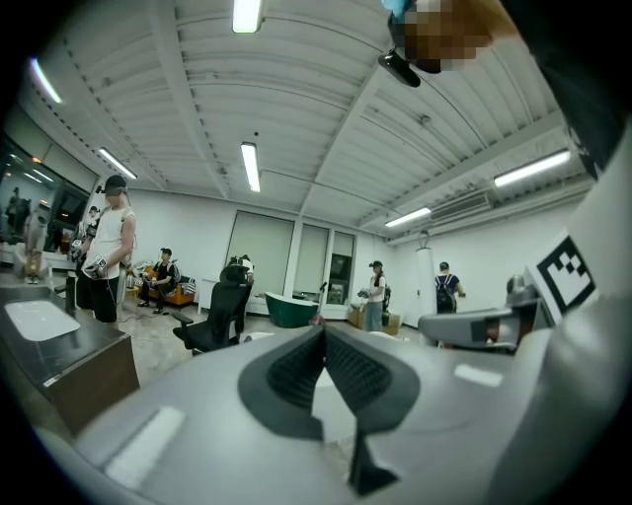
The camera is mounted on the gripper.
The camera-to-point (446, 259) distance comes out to nine feet.
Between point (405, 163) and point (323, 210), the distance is seven feet.
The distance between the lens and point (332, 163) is seven feet.
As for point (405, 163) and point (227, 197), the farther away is point (227, 197).
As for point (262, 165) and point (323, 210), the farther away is point (323, 210).
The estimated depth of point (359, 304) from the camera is twelve feet.
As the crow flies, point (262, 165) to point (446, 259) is fourteen feet.
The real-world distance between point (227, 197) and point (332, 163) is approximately eight feet.
